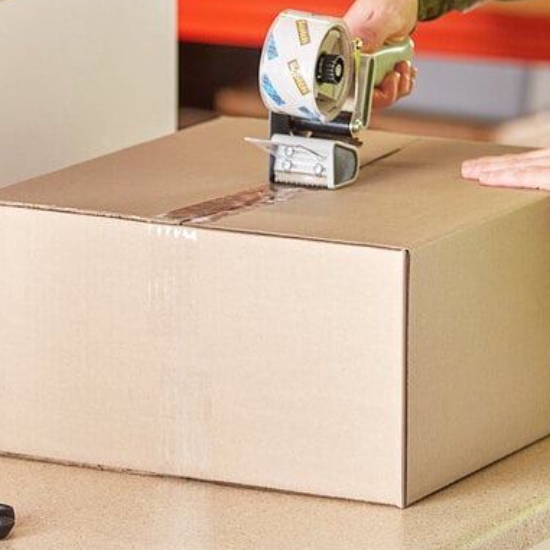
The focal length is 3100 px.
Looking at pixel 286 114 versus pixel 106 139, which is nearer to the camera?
pixel 286 114

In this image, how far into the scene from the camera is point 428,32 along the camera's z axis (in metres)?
5.34

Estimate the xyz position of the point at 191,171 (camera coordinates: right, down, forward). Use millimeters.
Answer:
(-70, -87, 2614)

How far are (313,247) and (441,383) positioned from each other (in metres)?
0.15

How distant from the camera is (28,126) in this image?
3030 mm

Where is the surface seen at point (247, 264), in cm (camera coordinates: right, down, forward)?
(-2, -1, 230)

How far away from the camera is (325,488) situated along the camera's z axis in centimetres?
234

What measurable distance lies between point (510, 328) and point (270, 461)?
0.75 feet

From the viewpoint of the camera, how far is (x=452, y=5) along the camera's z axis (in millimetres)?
2991

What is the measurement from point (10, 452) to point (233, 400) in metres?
0.26

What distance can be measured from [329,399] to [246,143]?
20.4 inches

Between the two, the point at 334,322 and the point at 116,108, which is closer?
the point at 334,322

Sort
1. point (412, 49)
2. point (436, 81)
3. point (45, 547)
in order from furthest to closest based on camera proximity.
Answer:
point (436, 81)
point (412, 49)
point (45, 547)

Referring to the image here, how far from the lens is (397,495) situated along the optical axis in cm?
230

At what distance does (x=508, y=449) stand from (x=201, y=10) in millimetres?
3215

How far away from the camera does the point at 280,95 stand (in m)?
2.44

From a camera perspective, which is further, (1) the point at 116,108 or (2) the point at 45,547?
(1) the point at 116,108

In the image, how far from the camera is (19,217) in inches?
96.3

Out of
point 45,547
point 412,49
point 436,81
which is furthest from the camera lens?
point 436,81

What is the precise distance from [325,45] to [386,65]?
0.77ft

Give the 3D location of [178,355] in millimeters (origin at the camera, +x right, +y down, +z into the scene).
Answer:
(-74, 62, 2376)

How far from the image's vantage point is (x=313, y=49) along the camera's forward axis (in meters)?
2.40

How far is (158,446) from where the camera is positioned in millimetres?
2427
